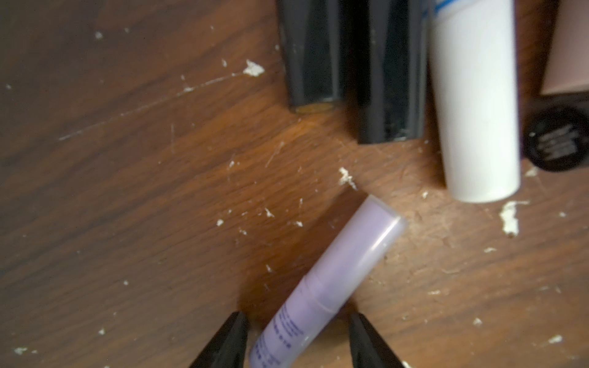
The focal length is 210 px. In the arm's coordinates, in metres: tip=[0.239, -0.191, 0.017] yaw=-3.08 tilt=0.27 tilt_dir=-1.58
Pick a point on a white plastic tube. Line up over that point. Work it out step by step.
White plastic tube: pixel (475, 105)
Spot straight below the gripper: (295, 317)
Offset right in the image ≈ 0.054 m
Offset up in the image ≈ 0.082 m
Image right, in the arm's axes = (cos(yaw), sin(yaw)) = (cos(-3.08), sin(-3.08)) = (-0.998, -0.062)
Image up, in the arm's axes = (-sin(yaw), cos(yaw)) = (0.062, -0.998)
Move = offset right × image right + offset up × image up = 0.054 × (-0.998, -0.062) + 0.082 × (0.062, -0.998) = (-0.049, -0.085) m
Target = tip + move = (0.239, -0.191) + (-0.049, -0.085) = (0.190, -0.276) m
Distance to move = √((-0.049)² + (-0.085)²) = 0.098 m
Lined up before moving (within 0.02 m)? 0.098 ≥ 0.02, so no
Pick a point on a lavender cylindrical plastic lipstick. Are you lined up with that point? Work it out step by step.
Lavender cylindrical plastic lipstick: pixel (351, 255)
Spot straight below the gripper: (295, 317)
Offset right in the image ≈ 0.019 m
Offset up in the image ≈ 0.037 m
Image right, in the arm's axes = (cos(yaw), sin(yaw)) = (cos(-3.08), sin(-3.08)) = (-0.998, -0.062)
Image up, in the arm's axes = (-sin(yaw), cos(yaw)) = (0.062, -0.998)
Move = offset right × image right + offset up × image up = 0.019 × (-0.998, -0.062) + 0.037 × (0.062, -0.998) = (-0.017, -0.038) m
Target = tip + move = (0.239, -0.191) + (-0.017, -0.038) = (0.222, -0.229) m
Distance to move = √((-0.017)² + (-0.038)²) = 0.042 m
Lined up (within 0.02 m)? 0.042 ≥ 0.02, so no
